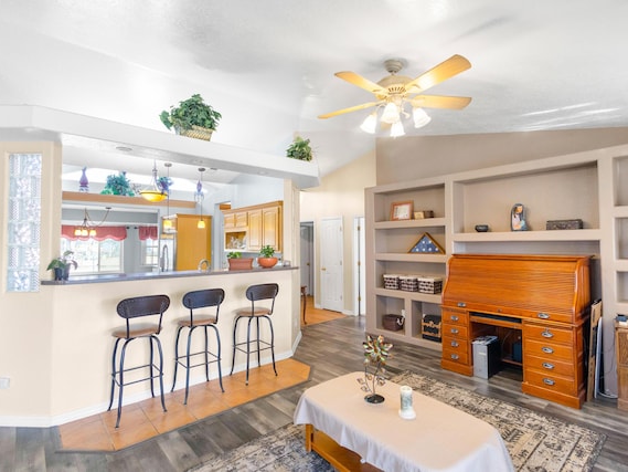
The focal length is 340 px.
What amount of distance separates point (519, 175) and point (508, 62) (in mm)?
2054

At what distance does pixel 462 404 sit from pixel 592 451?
3.09ft

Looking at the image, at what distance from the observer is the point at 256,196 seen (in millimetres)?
7144

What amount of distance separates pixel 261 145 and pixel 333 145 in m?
1.25

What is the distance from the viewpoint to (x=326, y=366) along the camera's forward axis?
3.99 m

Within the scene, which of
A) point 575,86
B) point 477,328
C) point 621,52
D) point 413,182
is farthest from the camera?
point 413,182

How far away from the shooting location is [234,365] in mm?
3846

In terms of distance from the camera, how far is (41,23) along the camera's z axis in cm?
266

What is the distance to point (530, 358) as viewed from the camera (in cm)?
319

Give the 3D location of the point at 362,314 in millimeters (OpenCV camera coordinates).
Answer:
(972, 1554, 6632)

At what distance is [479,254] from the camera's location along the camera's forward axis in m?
3.93

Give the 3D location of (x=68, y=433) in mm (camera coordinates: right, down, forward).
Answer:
(-1886, 1526, 2682)

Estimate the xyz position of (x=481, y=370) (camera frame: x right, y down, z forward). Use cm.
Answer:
(182, 146, 357)

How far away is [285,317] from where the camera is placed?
171 inches

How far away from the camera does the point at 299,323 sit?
5.24 m

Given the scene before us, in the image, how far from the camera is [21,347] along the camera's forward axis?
2.87 m

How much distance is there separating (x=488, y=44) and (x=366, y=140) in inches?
145

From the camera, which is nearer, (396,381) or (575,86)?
(575,86)

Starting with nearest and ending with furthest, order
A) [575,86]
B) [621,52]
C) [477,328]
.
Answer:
[621,52] → [575,86] → [477,328]

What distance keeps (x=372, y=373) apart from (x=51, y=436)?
2.76 metres

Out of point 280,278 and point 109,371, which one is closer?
point 109,371

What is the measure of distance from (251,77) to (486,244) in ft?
11.2
